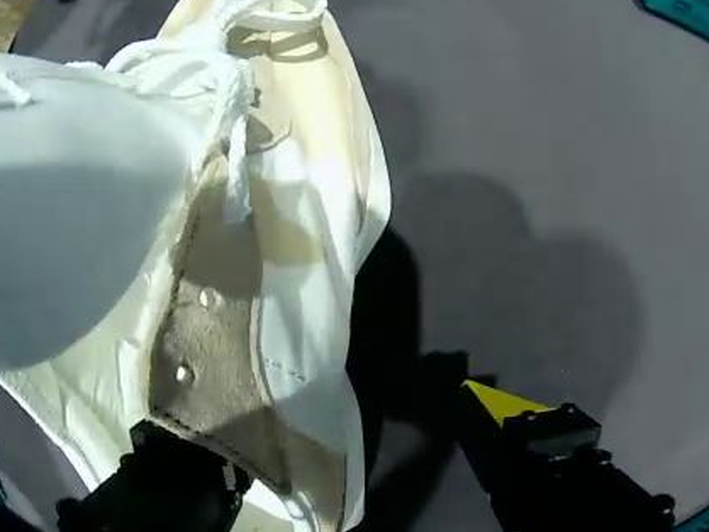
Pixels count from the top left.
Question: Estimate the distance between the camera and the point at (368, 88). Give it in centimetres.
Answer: Approximately 16.5 cm.

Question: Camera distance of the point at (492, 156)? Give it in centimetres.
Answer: I'd estimate 15.9 cm.

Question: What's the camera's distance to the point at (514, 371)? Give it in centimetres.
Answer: Depth: 15.4 cm.

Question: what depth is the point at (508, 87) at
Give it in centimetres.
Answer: About 15.9 cm.

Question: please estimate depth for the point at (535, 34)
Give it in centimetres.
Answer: Somewhere near 15.9 cm.

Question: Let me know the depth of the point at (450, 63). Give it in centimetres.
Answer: It's about 16.2 cm away.

